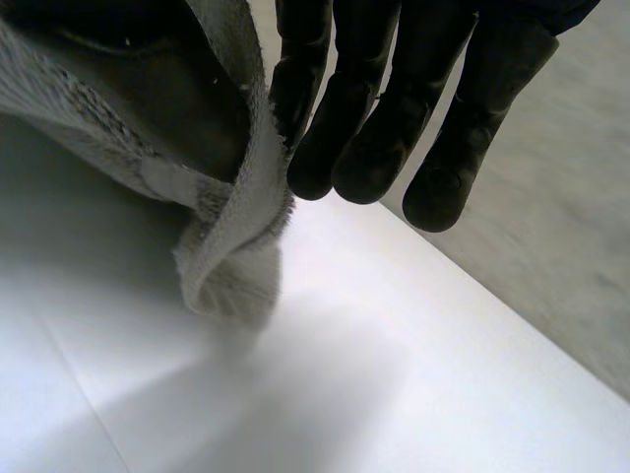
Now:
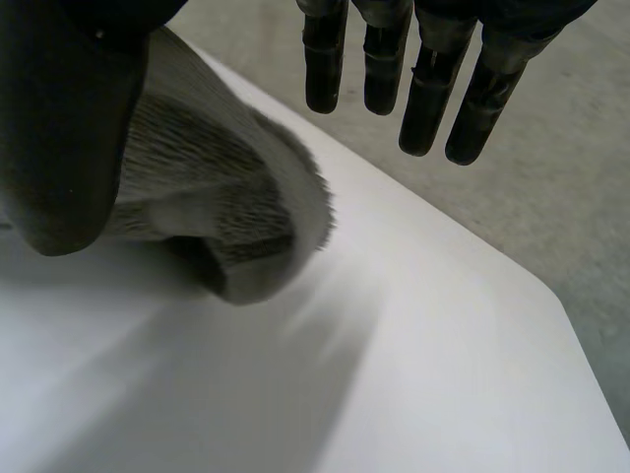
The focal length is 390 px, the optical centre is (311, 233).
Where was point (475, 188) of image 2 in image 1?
[609, 331]
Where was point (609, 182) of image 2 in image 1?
out of view
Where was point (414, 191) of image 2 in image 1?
[529, 321]
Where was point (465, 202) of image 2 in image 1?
[594, 345]
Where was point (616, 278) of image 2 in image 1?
out of view
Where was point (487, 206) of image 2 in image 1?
[625, 355]
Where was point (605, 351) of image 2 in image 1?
out of view
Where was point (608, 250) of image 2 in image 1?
out of view
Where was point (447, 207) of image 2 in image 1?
[570, 346]
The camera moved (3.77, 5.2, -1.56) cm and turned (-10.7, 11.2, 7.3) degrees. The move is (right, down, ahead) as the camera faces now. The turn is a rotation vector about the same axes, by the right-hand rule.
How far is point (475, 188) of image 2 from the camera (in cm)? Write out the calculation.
In image 1: (609, 331)
Lens distortion: small
Corrected for the turn = (609, 331) rotated by (10.7, -11.2, -7.3) degrees = (503, 221)
Parallax in y = 221 − 188 = 33 px
Pixels from centre = 221 − 233 = -12 px
Depth = (focal length × move down − pixels from centre × move ahead) ÷ parallax = (390 × 5.2 − (-12) × (-1.56)) ÷ 33 = (2028 − 18.72) ÷ 33 = 2009.28 ÷ 33 = 60.9 cm
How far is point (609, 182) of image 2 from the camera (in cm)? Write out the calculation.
In image 1: out of view, so can't triangulate
Depth ≈ 53.4 cm
